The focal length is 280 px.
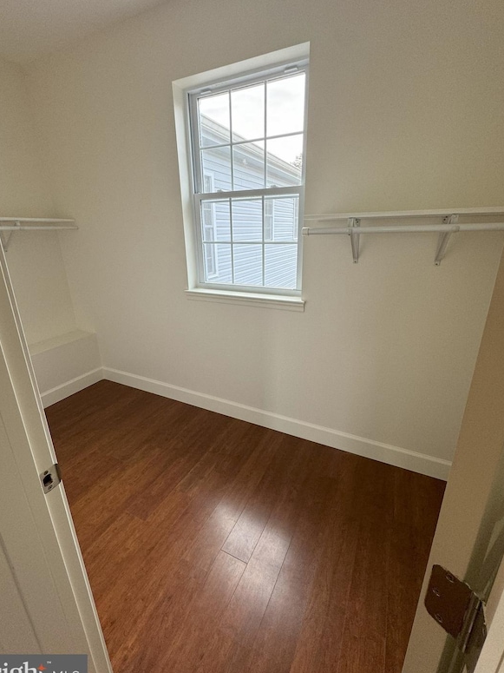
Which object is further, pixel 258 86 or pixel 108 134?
pixel 108 134

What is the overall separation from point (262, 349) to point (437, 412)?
3.60ft

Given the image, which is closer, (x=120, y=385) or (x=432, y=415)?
(x=432, y=415)

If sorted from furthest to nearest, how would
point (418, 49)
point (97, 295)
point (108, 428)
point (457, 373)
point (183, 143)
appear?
point (97, 295)
point (108, 428)
point (183, 143)
point (457, 373)
point (418, 49)

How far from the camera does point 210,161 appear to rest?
6.27 ft

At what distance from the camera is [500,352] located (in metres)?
0.32

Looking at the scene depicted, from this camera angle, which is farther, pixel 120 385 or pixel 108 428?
pixel 120 385

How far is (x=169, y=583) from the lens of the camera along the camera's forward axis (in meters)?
1.25

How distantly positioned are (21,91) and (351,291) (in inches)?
118

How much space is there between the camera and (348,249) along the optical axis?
1.59 m

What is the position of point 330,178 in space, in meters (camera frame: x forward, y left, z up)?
(1.52, -0.42, 0.87)

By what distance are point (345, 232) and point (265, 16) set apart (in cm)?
119

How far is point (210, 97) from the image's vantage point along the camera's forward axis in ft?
5.87

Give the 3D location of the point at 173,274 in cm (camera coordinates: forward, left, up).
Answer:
(215, 61, 48)

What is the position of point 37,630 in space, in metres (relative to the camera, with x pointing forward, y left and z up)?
(0.62, 0.46, -0.62)

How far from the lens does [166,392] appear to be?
2.59m

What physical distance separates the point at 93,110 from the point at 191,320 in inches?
66.2

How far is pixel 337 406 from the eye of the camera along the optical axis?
6.30 feet

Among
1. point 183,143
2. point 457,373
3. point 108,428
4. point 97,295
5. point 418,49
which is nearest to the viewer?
point 418,49

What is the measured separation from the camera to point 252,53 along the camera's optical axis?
4.81ft

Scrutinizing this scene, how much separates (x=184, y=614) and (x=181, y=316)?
1689 mm

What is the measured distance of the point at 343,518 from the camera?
5.04 feet

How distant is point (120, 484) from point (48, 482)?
1.33 metres
